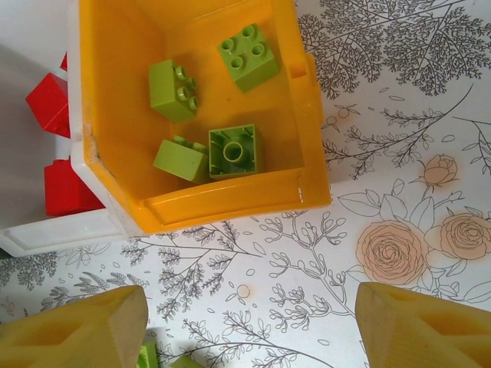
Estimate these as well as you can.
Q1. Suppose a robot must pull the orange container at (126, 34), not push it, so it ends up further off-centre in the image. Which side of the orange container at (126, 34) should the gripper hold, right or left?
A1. left

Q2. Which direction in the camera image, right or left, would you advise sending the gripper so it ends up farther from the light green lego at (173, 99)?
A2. right

